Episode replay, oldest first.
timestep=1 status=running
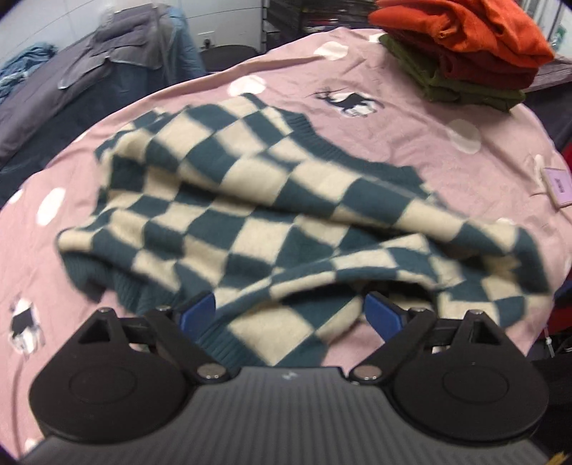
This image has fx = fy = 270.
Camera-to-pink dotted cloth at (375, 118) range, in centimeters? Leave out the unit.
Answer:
41.9
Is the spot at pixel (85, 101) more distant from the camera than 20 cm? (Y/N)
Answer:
Y
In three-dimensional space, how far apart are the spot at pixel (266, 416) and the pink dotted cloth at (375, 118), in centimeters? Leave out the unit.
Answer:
46.5
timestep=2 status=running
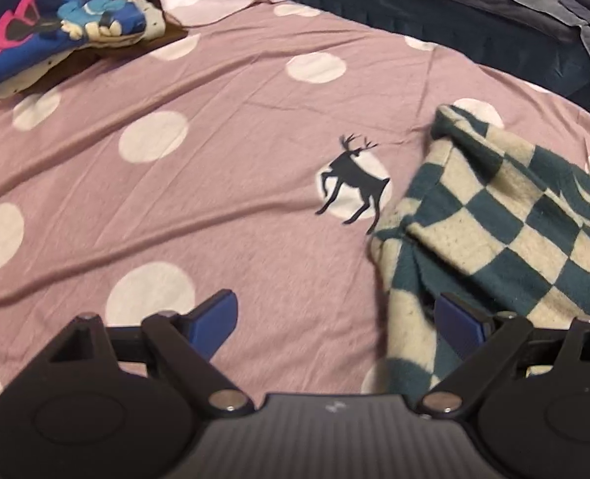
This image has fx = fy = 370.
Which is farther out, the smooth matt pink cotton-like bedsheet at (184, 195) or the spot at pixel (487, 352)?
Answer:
smooth matt pink cotton-like bedsheet at (184, 195)
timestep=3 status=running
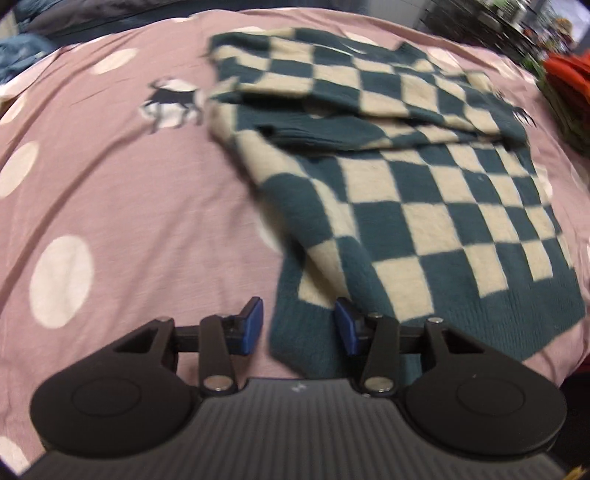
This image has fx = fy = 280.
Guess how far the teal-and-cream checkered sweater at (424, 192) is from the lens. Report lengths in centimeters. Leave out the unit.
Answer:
24.6
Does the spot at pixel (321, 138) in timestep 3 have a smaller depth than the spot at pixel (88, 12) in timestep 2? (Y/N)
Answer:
Y
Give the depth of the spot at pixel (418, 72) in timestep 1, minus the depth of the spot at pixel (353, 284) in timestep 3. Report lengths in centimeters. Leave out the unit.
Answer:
24.1
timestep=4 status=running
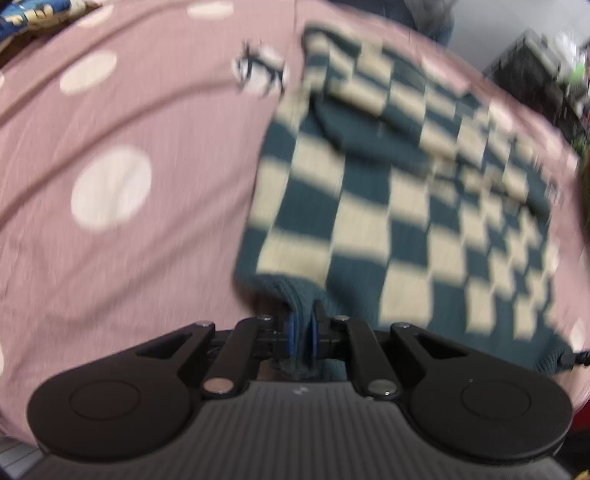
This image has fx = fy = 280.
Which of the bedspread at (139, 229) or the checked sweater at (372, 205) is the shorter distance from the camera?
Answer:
bedspread
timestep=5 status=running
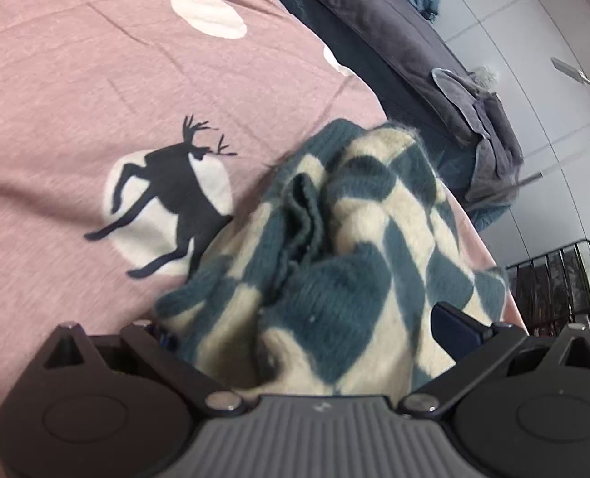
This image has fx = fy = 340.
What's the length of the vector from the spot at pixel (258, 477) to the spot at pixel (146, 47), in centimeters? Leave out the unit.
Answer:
21.6
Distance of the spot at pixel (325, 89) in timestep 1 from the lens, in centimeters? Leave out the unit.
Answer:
45.6
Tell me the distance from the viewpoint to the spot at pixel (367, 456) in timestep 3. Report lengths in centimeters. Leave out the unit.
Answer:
4.0
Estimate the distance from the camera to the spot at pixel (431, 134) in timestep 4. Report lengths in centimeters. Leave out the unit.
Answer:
28.4
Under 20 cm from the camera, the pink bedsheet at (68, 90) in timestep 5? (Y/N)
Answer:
Y
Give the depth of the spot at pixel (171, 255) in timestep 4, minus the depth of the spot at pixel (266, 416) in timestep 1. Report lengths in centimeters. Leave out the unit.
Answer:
13.3
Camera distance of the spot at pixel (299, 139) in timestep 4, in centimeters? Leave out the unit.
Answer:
24.6
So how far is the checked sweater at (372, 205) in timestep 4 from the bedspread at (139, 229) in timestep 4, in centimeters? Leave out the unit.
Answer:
19.2
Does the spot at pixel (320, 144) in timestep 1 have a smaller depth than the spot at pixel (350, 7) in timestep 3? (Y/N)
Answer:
Y
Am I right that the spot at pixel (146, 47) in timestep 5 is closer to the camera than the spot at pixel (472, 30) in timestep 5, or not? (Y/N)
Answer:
Y
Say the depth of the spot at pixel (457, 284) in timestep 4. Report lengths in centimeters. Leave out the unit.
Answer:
24.7
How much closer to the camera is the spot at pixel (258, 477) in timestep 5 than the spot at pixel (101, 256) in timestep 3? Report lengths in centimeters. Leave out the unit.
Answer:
11.8
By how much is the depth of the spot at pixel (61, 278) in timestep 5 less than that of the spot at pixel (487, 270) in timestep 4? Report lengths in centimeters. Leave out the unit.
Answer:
15.9
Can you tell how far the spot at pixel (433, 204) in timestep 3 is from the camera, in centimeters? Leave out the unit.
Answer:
24.1
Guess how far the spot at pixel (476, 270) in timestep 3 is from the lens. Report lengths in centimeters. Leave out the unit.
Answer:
21.4
